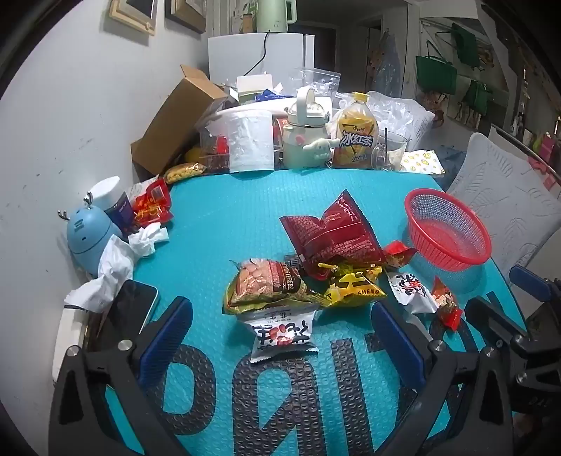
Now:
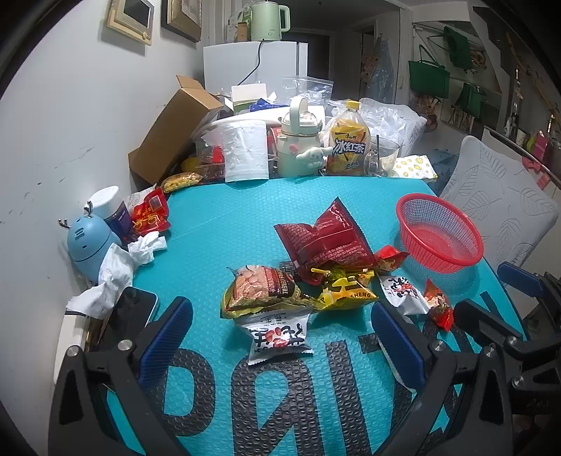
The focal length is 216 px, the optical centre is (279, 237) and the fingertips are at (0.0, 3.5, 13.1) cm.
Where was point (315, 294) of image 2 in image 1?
[322, 290]
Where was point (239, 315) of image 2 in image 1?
[242, 311]
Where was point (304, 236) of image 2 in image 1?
[311, 229]
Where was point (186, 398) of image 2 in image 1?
[186, 396]
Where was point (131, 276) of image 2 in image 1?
[131, 269]
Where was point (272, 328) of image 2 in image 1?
[276, 325]
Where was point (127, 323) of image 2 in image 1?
[127, 317]
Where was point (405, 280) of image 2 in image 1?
[413, 277]
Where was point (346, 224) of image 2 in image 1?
[354, 218]
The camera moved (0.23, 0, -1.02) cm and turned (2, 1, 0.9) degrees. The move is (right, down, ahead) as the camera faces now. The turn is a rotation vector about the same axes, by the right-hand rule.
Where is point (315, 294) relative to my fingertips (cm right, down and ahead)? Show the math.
Match in image 1: (322, 290)
Lens distortion: small
Corrected for the turn = (322, 290) rotated by (-2, -1, -0.9) degrees = (319, 297)
Disparity in x = 319 - 315 = 4 px, too small to triangulate
Depth ≈ 26.1 cm
Right of the camera ≈ 4.5 cm
Down from the camera ≈ 7.1 cm
Offset = (right, down, depth) - fingertips = (4.5, 7.1, 26.1) - (0.0, 3.5, 13.1) = (4.5, 3.6, 13.0) cm
Between the fingers? no
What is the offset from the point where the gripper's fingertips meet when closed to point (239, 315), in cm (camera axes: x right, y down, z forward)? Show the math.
Match in image 1: (242, 311)
Lens distortion: small
Corrected for the turn = (242, 311) rotated by (-2, -1, -0.9) degrees = (239, 320)
Disparity in y = 320 - 315 = 5 px, too small to triangulate
Depth ≈ 18.6 cm
Right of the camera ≈ -3.7 cm
Down from the camera ≈ 7.1 cm
Offset = (right, down, depth) - fingertips = (-3.7, 7.1, 18.6) - (0.0, 3.5, 13.1) = (-3.7, 3.6, 5.5) cm
Between the fingers? no
